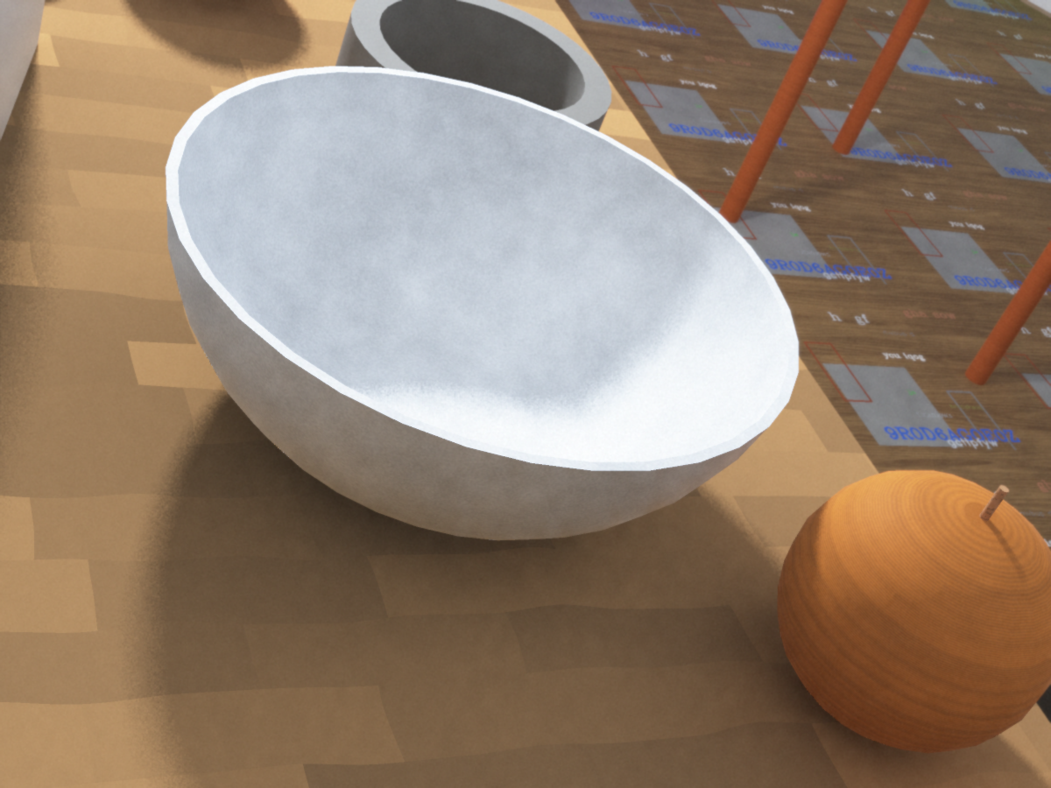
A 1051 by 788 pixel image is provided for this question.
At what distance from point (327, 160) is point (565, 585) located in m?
0.151

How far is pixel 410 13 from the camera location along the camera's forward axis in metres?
0.571

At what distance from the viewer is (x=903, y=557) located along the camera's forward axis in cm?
38.3

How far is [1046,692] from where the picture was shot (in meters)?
1.361

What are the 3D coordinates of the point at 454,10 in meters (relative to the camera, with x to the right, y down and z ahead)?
(-0.026, -0.142, 0.580)

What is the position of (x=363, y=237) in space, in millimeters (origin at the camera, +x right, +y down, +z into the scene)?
(-50, -49, 487)

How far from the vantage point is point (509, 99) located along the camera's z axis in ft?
1.605

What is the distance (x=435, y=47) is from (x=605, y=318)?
0.511ft

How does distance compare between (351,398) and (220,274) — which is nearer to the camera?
(351,398)

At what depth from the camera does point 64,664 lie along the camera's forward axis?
351 mm

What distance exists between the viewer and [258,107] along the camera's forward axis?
1.469 ft

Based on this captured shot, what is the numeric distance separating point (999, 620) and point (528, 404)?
15.9cm

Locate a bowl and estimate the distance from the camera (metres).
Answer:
(469,302), 0.496 metres

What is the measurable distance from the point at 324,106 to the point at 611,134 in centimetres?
20.2

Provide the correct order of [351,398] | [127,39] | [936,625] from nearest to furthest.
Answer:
[351,398] < [936,625] < [127,39]

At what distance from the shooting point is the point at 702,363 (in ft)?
1.525

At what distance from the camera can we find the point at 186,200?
415 millimetres

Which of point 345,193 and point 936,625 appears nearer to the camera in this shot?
point 936,625
